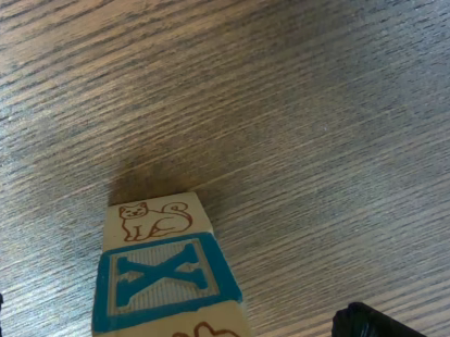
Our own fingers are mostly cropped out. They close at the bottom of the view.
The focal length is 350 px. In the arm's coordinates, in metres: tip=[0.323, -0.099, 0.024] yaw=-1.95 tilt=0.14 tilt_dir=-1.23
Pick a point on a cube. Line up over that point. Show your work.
Cube: pixel (164, 277)
Going straight down, the gripper lands at: (160, 251)
Gap right in the image ≈ -0.002 m
Gap up in the image ≈ 0.022 m, ignoring height (the point only appears below the landing spot because of the viewpoint)
Image right, in the arm's axes = (cos(yaw), sin(yaw)) = (cos(-1.95), sin(-1.95)) = (-0.370, -0.929)
Image up, in the arm's axes = (-sin(yaw), cos(yaw)) = (0.929, -0.370)
Move = gap right × image right + gap up × image up = -0.002 × (-0.370, -0.929) + 0.022 × (0.929, -0.370) = (0.021, -0.006) m
Target = tip + move = (0.323, -0.099) + (0.021, -0.006) = (0.344, -0.105) m
Length of the move = √(0.021² + (-0.006)²) = 0.022 m
Lined up before the move (within 0.02 m)? 0.022 ≥ 0.02, so no
